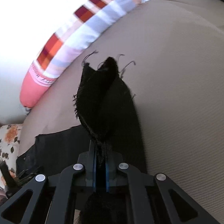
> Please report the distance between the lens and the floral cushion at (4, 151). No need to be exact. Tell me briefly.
668 mm.
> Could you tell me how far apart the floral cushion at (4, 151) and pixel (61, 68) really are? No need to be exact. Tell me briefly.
847 mm or so.
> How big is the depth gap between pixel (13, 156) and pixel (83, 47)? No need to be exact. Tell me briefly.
Looks like 239 mm.
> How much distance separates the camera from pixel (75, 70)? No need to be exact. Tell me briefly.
Maybe 427 mm.
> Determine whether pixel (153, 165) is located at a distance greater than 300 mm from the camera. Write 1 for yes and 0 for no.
0
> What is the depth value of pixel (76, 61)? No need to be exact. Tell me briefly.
It's about 458 mm away.
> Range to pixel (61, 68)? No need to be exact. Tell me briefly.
Close to 475 mm.
